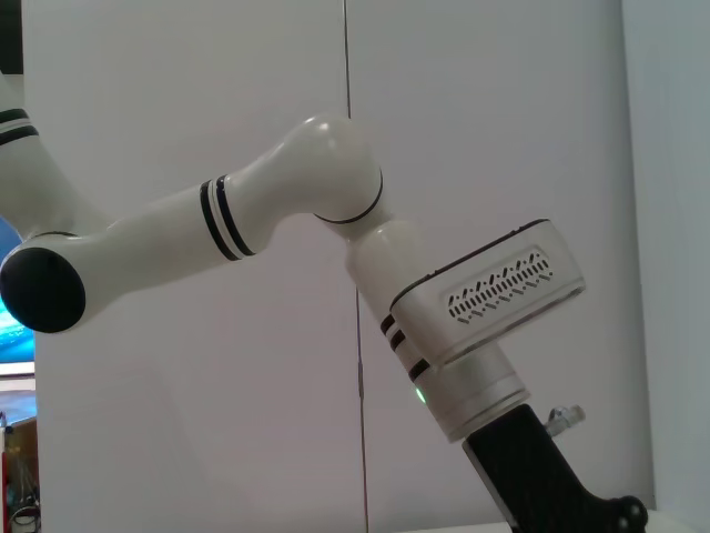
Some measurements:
Which is the closer of the two, point (x=17, y=341) or point (x=635, y=450)? Answer in a sentence.
Between point (x=635, y=450) and point (x=17, y=341), the nearer to the camera turns out to be point (x=635, y=450).
Distance of point (x=422, y=47) from the lens? Report lengths in millimeters. Answer in a sentence.
The camera sees point (x=422, y=47) at a depth of 832 mm.
please estimate depth for point (x=325, y=127)
Report lengths in millimeters. Answer in a sentence.
Point (x=325, y=127) has a depth from the camera of 427 mm.
What's the distance between point (x=325, y=127) and point (x=610, y=239)? Report lengths in millimeters. Answer in a sentence.
A straight line from point (x=325, y=127) to point (x=610, y=239) would be 557 mm long.
Could you work out the distance between point (x=422, y=47) and point (x=635, y=450)? Report lengths in millimeters. Answer in a sentence.
From point (x=422, y=47) to point (x=635, y=450) it is 579 mm.
How far does point (x=596, y=332) lie from the point of view of this shot? Report lengths in millimeters. Answer in a sentence.
Seen from the camera, point (x=596, y=332) lies at a depth of 865 mm.
